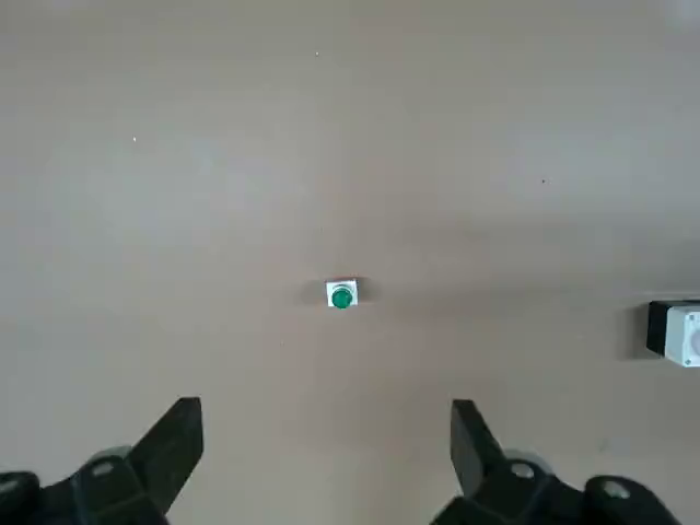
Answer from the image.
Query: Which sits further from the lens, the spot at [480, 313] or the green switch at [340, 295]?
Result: The spot at [480, 313].
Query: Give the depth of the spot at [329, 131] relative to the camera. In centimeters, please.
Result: 54.5 centimeters.
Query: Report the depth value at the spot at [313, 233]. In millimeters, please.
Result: 562 millimeters.
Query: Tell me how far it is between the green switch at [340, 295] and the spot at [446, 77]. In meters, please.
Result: 0.309 meters.
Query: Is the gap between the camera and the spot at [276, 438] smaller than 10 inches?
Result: No.
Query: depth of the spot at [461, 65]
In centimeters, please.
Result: 53.5 centimeters.
